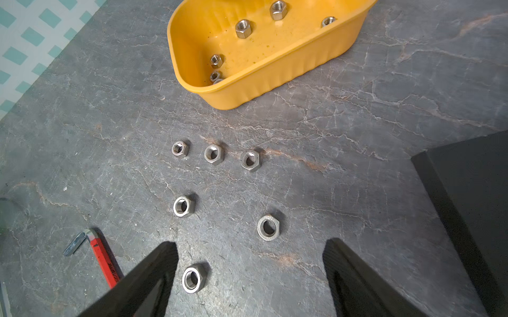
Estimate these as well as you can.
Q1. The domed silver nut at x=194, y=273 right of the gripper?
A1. no

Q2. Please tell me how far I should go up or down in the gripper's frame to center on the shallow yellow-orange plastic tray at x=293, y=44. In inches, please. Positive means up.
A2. 4.0

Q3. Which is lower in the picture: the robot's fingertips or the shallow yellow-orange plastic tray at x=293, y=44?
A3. the robot's fingertips

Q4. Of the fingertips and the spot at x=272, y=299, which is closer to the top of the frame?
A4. the fingertips

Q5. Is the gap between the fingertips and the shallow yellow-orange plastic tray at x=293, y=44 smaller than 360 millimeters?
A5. yes

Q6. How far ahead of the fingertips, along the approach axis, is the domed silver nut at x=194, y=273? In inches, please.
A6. 2.5

